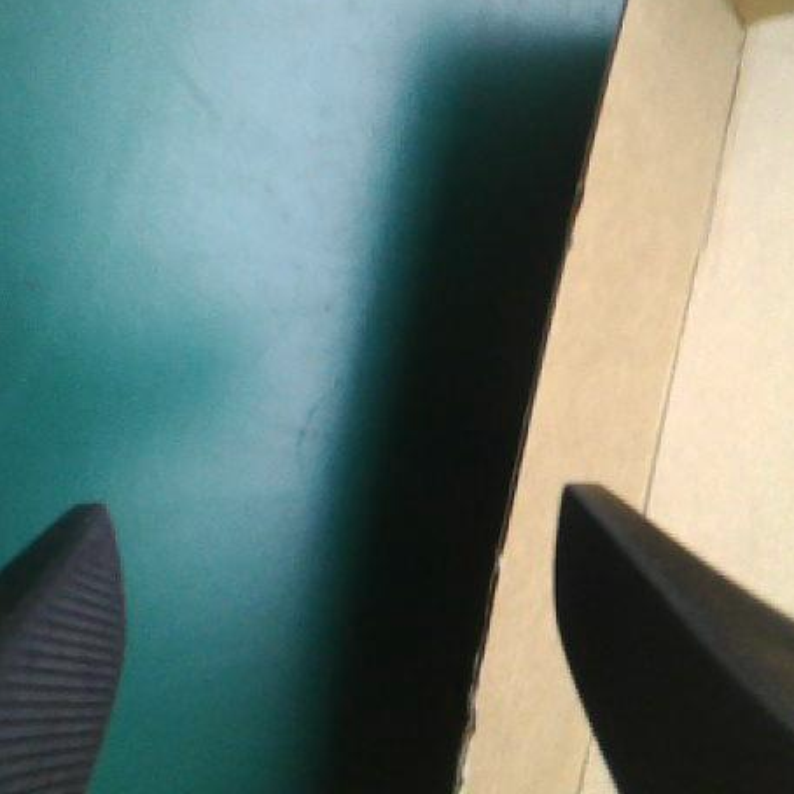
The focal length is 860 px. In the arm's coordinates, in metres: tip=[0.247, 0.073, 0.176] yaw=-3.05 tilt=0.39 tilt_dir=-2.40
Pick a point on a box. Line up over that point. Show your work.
Box: pixel (716, 387)
Spot straight below the gripper: (194, 399)
Offset right in the picture ≈ 0.169 m
Offset up in the picture ≈ -0.010 m
Picture right, in the arm's axes = (cos(yaw), sin(yaw)) = (cos(-3.05), sin(-3.05)) = (-0.996, -0.091)
Picture up, in the arm's axes = (-sin(yaw), cos(yaw)) = (0.091, -0.996)
Move = offset right × picture right + offset up × picture up = 0.169 × (-0.996, -0.091) + (-0.010) × (0.091, -0.996) = (-0.169, -0.005) m
Goal = tip + move = (0.247, 0.073) + (-0.169, -0.005) = (0.078, 0.068) m
Length of the move = √((-0.169)² + (-0.005)²) = 0.169 m
Already lined up (within 0.02 m)? 0.169 ≥ 0.02, so no
